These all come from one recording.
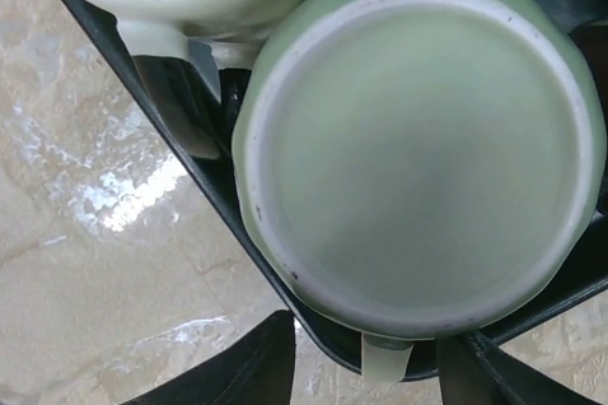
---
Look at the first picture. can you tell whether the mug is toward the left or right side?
right
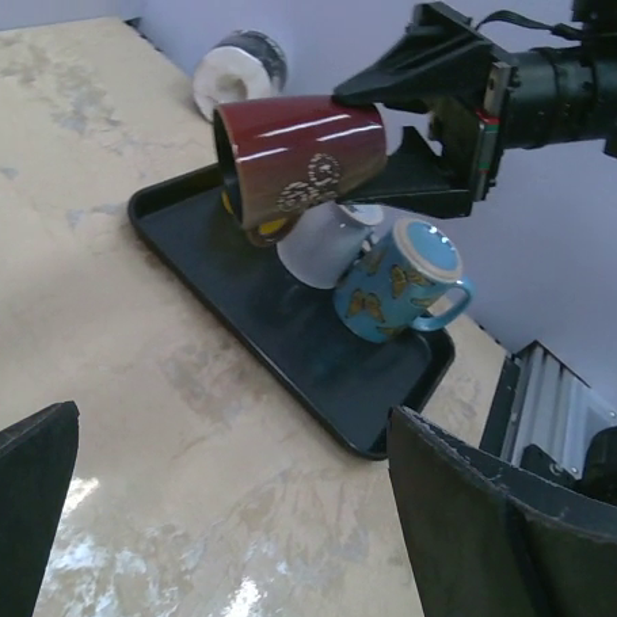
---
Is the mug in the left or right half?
right
